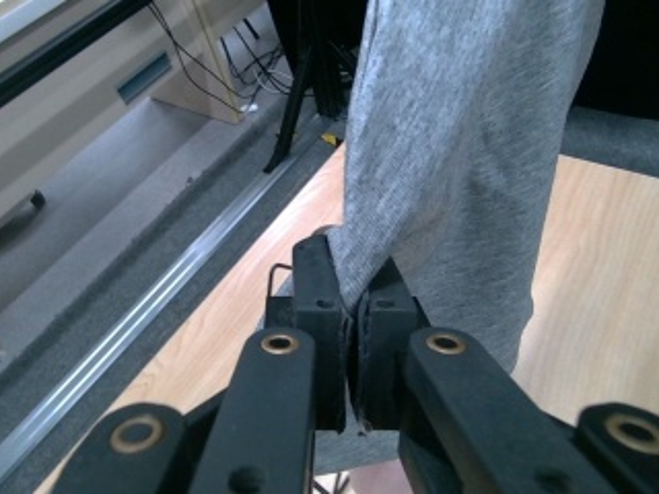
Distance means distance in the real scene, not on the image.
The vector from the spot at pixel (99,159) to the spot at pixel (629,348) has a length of 184 cm.
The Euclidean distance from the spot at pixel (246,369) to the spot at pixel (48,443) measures 131 cm.
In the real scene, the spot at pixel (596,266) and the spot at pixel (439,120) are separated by 47 cm, point to point.
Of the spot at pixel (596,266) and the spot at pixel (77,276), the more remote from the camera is the spot at pixel (77,276).
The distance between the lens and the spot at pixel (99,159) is 174 cm.
